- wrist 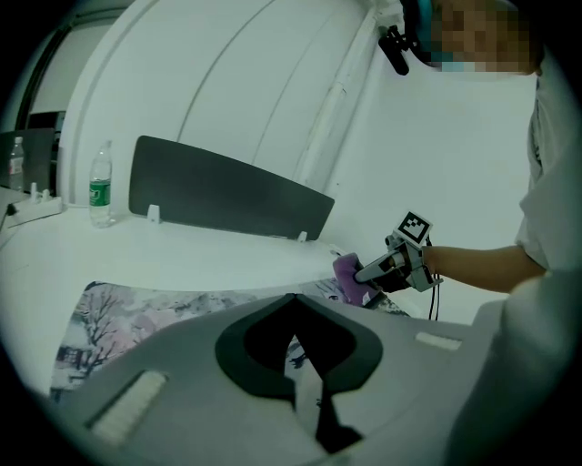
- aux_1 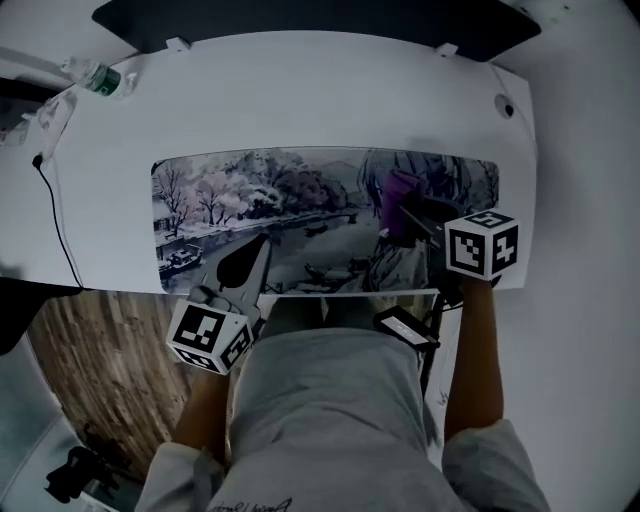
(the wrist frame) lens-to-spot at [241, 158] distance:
50.3 centimetres.
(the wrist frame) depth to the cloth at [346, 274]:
27.1 centimetres.
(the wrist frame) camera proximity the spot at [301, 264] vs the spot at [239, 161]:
The spot at [239, 161].
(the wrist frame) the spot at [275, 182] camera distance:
48.0 centimetres.
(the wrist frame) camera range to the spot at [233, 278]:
29.2 centimetres.
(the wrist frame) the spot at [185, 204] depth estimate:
36.7 centimetres.
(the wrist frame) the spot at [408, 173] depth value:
54.7 centimetres.
